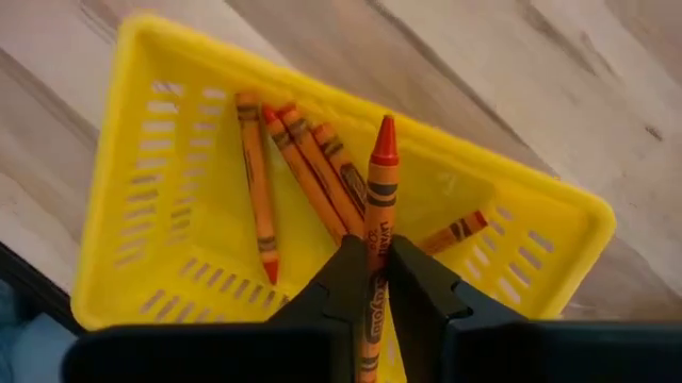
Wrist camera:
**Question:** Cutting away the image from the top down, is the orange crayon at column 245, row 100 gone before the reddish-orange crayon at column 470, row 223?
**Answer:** yes

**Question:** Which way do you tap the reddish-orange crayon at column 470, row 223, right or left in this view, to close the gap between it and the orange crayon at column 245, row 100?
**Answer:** left

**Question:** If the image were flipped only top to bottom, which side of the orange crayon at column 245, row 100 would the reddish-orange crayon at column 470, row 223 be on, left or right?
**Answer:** right

